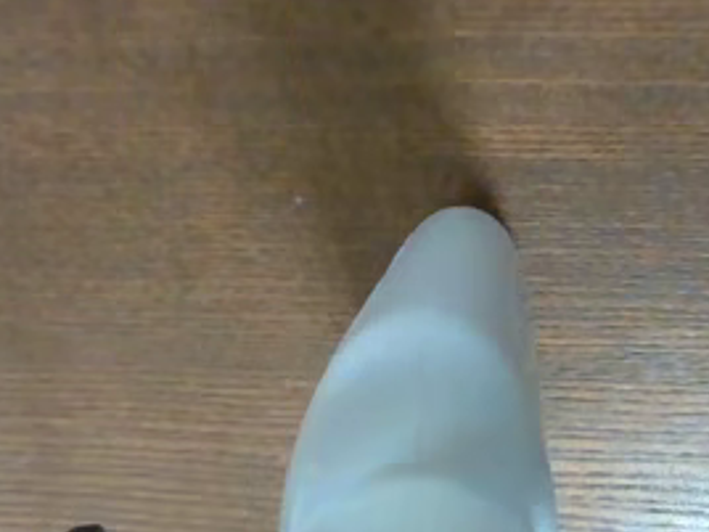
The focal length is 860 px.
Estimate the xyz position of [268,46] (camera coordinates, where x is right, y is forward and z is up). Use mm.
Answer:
(-17, 180, 45)

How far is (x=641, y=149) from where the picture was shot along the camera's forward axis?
171 millimetres

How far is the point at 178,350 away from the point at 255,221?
0.116 ft

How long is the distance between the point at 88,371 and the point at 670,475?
0.133m

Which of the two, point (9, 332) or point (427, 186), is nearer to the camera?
point (427, 186)

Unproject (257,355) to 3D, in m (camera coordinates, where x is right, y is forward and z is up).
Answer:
(-0.021, 0.195, -0.020)

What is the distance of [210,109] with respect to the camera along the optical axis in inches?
7.28

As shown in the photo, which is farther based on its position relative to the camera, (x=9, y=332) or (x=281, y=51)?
(x=9, y=332)

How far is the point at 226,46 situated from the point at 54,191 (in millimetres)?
51

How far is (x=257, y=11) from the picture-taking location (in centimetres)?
17.9

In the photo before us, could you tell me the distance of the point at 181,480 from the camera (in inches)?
8.09

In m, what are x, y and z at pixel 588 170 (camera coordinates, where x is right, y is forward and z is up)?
(0.049, 0.173, 0.020)

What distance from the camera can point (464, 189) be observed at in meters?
0.179

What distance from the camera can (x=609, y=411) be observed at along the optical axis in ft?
0.603

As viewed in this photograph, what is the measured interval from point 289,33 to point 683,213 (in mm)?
90

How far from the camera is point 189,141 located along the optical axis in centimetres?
18.7

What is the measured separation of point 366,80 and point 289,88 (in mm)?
16

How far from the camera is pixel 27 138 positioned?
0.194 meters

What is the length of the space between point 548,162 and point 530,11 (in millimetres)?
31

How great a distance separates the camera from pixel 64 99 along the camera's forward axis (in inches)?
7.48
